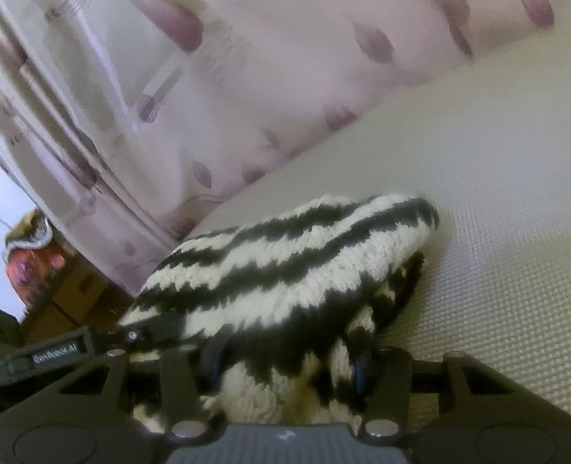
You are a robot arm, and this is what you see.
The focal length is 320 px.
Looking through the camera, the surface at (42, 179) is about 96 cm away.
Between the surface at (206, 180) and the surface at (560, 237), the one more in the foreground is the surface at (560, 237).
The estimated depth of the surface at (479, 202) from the camera is 19 cm.
The distance from the camera to the surface at (309, 82) comes out to 54 cm.
The surface at (283, 173) has a depth from the camera of 64 cm.
